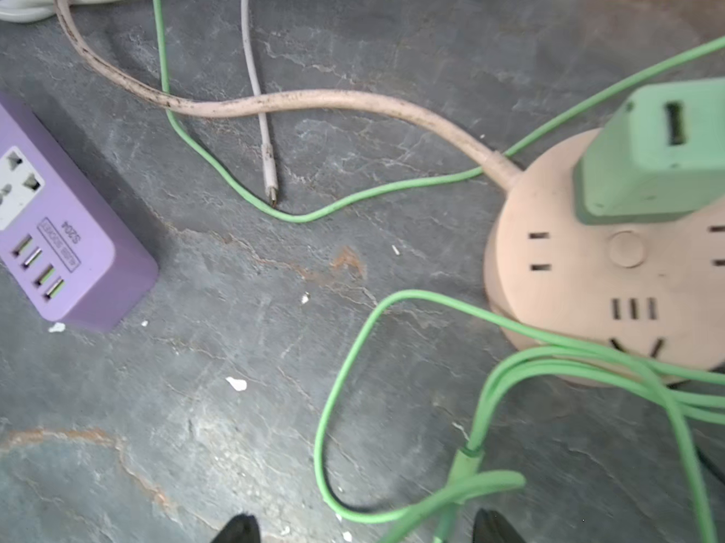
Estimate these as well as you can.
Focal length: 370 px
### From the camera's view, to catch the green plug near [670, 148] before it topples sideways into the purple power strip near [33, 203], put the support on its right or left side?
left

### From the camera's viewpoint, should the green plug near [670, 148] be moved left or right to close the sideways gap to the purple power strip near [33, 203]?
left

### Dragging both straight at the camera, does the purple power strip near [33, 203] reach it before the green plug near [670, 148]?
no

